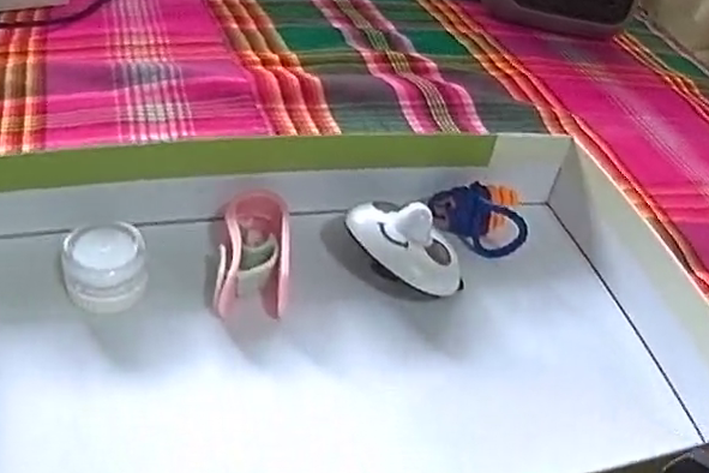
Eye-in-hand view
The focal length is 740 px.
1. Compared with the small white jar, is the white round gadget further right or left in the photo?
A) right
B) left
A
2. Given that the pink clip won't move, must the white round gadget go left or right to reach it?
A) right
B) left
B
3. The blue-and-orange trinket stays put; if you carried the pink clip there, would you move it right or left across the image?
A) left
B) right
B
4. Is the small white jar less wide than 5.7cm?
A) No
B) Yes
B
